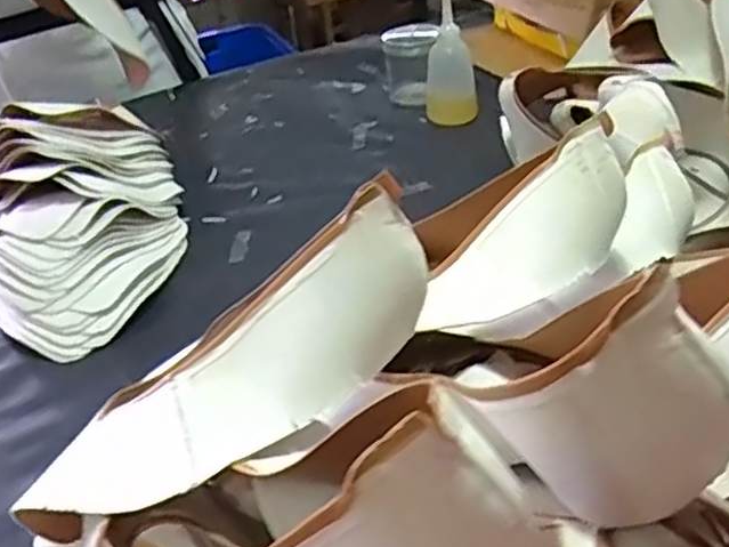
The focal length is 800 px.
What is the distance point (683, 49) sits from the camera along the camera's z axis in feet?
2.44

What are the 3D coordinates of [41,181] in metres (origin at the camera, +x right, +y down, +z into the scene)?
(-0.289, -0.083, 0.723)

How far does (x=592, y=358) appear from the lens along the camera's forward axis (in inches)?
10.13

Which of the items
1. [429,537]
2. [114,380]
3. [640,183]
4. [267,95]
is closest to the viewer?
[429,537]

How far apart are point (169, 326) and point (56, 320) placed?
95 mm

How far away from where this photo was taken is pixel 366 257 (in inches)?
14.48

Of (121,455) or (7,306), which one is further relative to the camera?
(7,306)

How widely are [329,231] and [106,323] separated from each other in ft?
1.30

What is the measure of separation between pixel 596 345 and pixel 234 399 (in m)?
0.17

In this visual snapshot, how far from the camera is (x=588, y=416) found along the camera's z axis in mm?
267

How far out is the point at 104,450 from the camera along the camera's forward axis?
1.265 feet

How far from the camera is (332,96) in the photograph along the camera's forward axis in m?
1.04

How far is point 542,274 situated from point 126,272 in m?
0.43

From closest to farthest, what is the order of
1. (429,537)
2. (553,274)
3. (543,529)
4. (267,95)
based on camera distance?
(429,537)
(543,529)
(553,274)
(267,95)

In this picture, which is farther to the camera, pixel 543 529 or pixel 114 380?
pixel 114 380

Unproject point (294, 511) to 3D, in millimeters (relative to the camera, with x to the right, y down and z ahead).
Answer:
(-29, 100, 338)

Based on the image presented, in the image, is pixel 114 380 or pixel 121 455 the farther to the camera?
pixel 114 380

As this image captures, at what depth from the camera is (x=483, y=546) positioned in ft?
0.80

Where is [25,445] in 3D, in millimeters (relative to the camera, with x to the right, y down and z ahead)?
(-259, 132, 619)

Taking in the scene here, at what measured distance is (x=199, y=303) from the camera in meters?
0.75

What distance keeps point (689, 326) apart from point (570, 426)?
52 millimetres

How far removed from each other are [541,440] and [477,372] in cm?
13.1

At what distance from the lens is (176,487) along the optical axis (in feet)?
1.15
